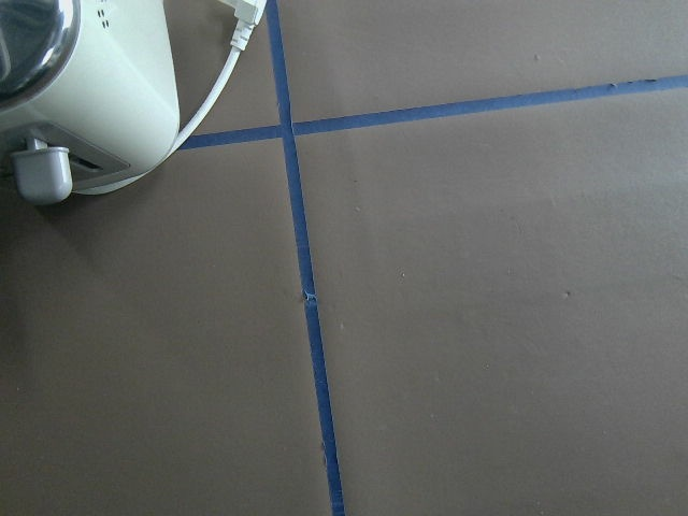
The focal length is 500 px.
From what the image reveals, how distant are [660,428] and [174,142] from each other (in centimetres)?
44.8

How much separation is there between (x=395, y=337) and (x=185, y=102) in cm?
25.0

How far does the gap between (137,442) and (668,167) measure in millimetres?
480

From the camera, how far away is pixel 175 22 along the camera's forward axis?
396 millimetres

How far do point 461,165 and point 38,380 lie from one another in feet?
1.237

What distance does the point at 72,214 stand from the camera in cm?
39.5

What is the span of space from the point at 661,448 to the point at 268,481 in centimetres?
31.9

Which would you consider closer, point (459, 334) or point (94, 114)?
point (94, 114)

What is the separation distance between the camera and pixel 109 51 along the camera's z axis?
0.808 feet

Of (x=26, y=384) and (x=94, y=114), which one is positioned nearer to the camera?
(x=94, y=114)

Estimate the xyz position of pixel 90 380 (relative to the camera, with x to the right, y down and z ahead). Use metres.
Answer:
(-0.200, 0.094, 0.395)

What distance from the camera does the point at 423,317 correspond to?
0.401 m

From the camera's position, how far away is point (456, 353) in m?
0.401

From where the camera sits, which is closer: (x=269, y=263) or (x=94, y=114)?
(x=94, y=114)

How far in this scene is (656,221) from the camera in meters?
0.404

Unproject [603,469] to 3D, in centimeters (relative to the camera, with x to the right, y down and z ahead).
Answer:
(20.9, 16.8, 40.3)

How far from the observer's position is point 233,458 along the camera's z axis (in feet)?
1.301

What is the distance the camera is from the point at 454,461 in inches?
15.76

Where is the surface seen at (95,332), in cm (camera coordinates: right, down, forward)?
(-19.7, 5.7, 39.5)

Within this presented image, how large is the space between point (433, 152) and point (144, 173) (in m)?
0.225

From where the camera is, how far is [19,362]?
0.393 m
